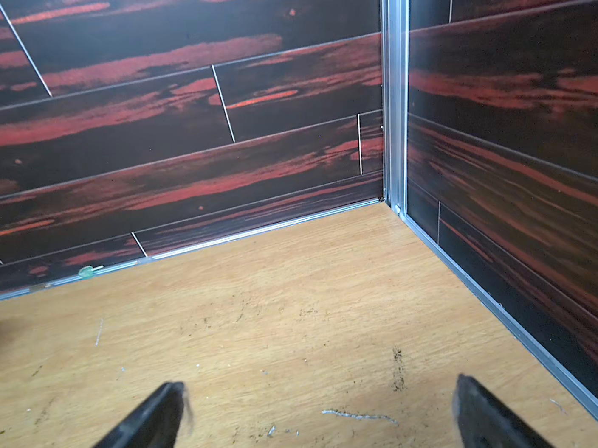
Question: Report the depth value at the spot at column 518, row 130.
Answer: About 11 in

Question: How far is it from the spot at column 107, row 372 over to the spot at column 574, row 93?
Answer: About 20 in

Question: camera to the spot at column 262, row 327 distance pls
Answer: About 13 in

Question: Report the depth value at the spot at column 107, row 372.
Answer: About 13 in

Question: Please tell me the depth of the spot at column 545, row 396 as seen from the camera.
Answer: About 9 in

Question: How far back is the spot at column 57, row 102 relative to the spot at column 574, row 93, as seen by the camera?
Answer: About 8 in

